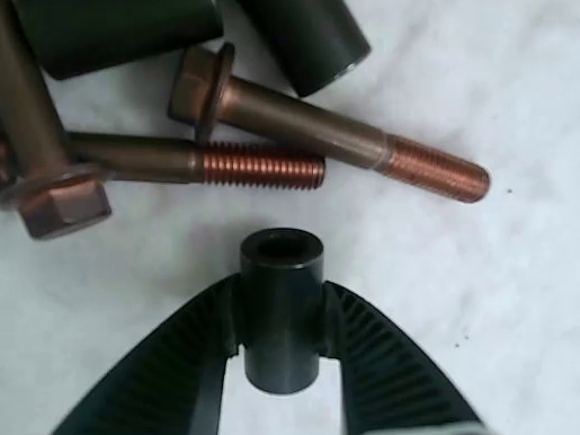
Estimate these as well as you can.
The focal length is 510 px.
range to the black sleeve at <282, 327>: 4 in
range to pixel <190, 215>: 5 in
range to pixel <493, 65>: 5 in
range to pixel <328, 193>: 5 in
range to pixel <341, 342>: 4 in
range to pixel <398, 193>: 5 in
